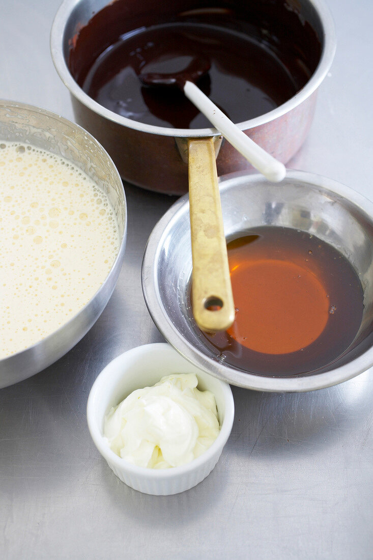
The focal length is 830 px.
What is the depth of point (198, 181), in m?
0.489
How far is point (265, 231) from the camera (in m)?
0.543
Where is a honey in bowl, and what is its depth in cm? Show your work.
Position in the image: (288, 303)
Edges: (271, 375), (304, 231)
Size in pixels = √((304 - 271)² + (375 - 231)²) = 148 px
Real size ≈ 9.0 cm
Distance from the camera = focal length · real size / size in pixels = 830 · 9.0 / 148 = 50.5 cm
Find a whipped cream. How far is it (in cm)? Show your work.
Position in the image: (163, 423)
Edges: (108, 442), (216, 406)
Size in pixels = √((216 - 108)² + (442 - 406)²) = 114 px
Real size ≈ 6.1 cm
Distance from the camera = focal length · real size / size in pixels = 830 · 6.1 / 114 = 44.4 cm
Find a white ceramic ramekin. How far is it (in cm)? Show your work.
Position in the image: (146, 375)
Edges: (124, 352), (189, 487)
Size in pixels = √((189 - 124)² + (487 - 352)²) = 150 px
Real size ≈ 8.2 cm
Distance from the camera = focal length · real size / size in pixels = 830 · 8.2 / 150 = 45.4 cm
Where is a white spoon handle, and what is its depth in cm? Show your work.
Position in the image: (236, 136)
Edges: (184, 85), (281, 179)
Size in pixels = √((281 - 184)² + (179 - 85)²) = 135 px
Real size ≈ 7.9 cm
Distance from the camera = focal length · real size / size in pixels = 830 · 7.9 / 135 = 48.6 cm
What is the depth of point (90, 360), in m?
0.517
